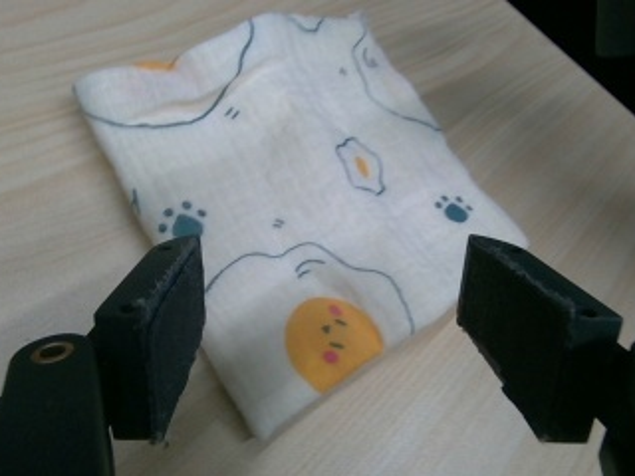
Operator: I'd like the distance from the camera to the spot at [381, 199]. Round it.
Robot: 18cm
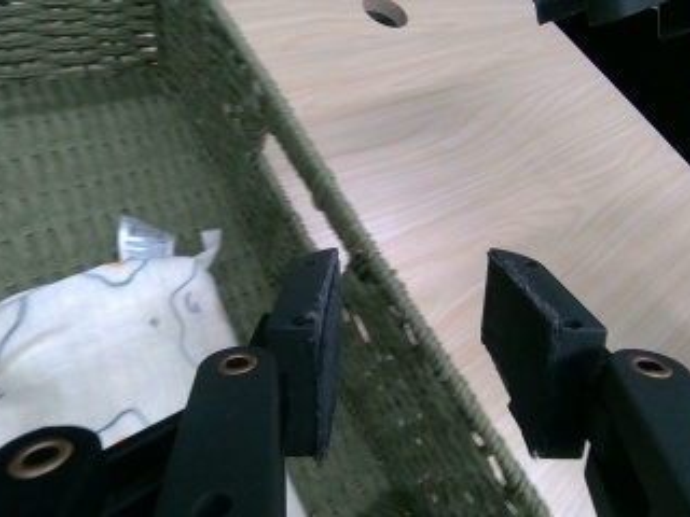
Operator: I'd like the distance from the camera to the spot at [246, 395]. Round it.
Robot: 6cm
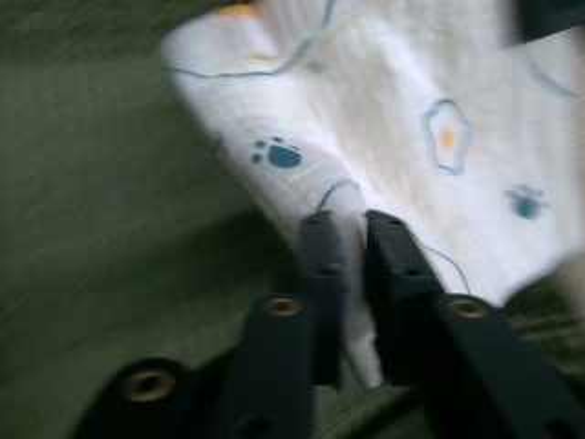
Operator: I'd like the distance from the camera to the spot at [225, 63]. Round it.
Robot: 13cm
